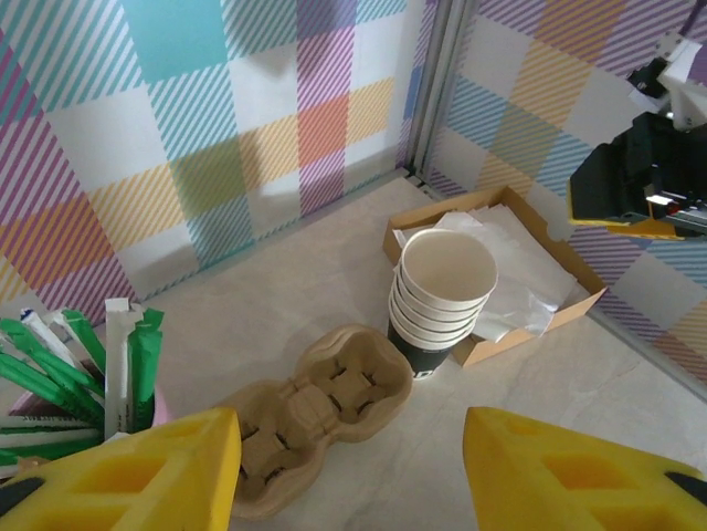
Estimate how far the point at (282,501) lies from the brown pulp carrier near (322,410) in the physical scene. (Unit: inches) 3 inches
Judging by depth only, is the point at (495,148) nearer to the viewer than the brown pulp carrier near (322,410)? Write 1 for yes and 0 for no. 0
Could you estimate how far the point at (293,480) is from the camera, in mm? 366 millimeters
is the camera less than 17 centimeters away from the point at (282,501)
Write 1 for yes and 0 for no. 0
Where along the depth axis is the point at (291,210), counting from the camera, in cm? 66 centimeters
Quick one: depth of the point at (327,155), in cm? 64 centimeters
